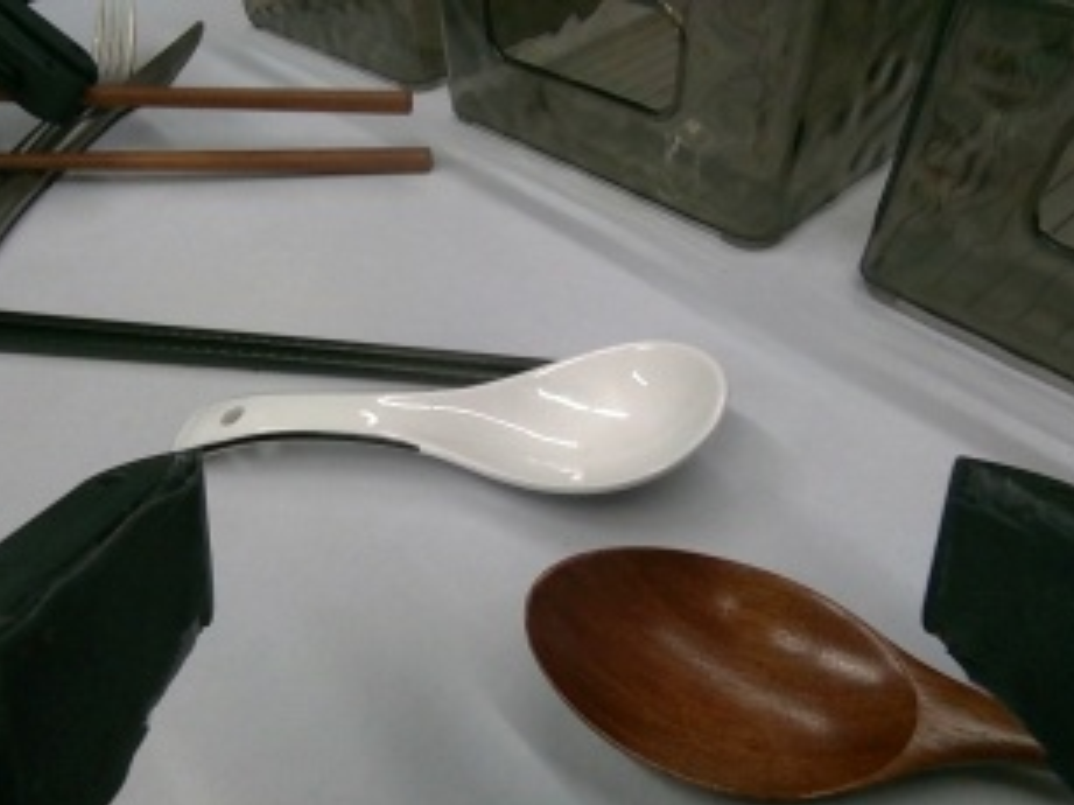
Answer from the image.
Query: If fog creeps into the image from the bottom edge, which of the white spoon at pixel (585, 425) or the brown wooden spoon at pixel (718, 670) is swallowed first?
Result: the brown wooden spoon
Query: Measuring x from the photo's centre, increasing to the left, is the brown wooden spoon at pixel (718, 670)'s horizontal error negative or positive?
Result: negative
